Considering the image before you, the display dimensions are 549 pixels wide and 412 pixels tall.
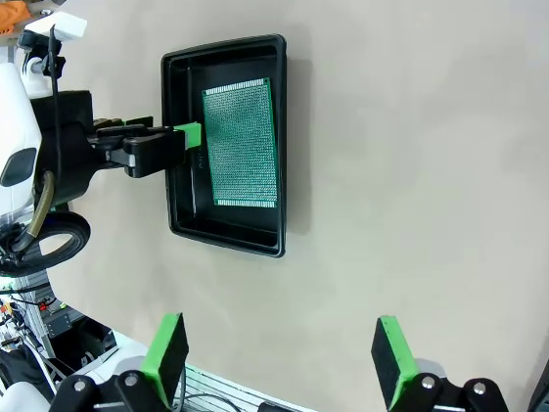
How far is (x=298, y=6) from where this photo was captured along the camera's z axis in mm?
273

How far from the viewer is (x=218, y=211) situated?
14.48 inches

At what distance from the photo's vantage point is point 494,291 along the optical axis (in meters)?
0.24

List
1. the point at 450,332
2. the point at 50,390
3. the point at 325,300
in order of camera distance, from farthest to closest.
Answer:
1. the point at 50,390
2. the point at 325,300
3. the point at 450,332

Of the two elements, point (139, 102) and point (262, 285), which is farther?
point (139, 102)

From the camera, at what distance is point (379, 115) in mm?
264

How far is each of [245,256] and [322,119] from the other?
0.17 m

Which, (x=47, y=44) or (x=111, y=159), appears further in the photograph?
(x=111, y=159)

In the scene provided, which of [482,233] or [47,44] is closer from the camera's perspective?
[47,44]

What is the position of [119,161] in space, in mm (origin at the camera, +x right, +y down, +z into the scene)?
(-121, -36, 256)

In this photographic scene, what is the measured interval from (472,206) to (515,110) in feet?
0.27

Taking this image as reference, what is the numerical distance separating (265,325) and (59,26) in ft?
1.14

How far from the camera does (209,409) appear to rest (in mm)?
724

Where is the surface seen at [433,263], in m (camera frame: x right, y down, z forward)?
(0.131, 0.047, 0.267)

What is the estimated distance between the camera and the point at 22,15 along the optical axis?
1609 millimetres

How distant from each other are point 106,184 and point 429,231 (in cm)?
42.9

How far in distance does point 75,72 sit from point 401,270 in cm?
52.7

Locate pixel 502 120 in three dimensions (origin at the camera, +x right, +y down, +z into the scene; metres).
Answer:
(0.167, -0.065, 0.215)

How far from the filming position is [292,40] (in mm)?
285

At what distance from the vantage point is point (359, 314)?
0.31 m

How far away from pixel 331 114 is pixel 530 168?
167mm

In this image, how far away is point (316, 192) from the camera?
0.31 m

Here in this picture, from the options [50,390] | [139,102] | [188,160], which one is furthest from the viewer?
[50,390]
